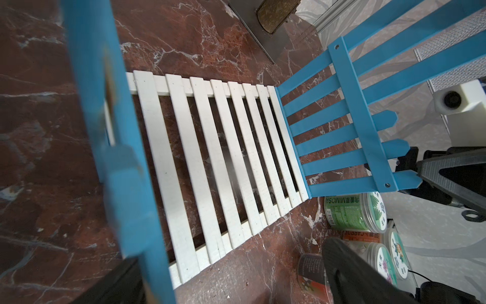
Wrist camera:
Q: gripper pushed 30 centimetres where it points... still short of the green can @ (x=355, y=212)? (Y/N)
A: N.
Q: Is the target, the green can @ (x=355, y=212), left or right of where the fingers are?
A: Right, I think.
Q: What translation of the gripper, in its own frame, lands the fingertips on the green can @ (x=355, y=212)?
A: You'd move 21.3 centimetres to the right, 15.2 centimetres down and 17.4 centimetres forward.
